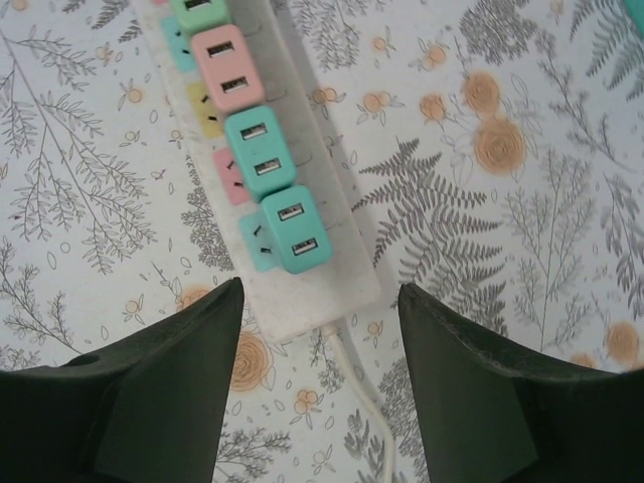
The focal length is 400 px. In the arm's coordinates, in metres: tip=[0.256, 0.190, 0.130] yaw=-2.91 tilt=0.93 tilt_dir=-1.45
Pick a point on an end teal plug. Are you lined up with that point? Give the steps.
End teal plug: at (294, 229)
Where the gripper would land if lowered vertically: (301, 279)
Offset right in the picture ≈ -0.007 m
Offset up in the picture ≈ 0.026 m
Picture right, in the arm's axes = (cos(yaw), sin(yaw)) = (cos(-2.91), sin(-2.91)) = (-0.973, -0.230)
Picture up, in the arm's axes = (-sin(yaw), cos(yaw)) = (0.230, -0.973)
Move = offset right * picture right + offset up * picture up = -0.007 * (-0.973, -0.230) + 0.026 * (0.230, -0.973) = (0.013, -0.024) m
Goal = tip + move = (0.256, 0.190) + (0.013, -0.024) = (0.269, 0.166) m
Distance to move = sqrt(0.013^2 + (-0.024)^2) = 0.027 m
Lined up (within 0.02 m)? 0.027 >= 0.02, so no
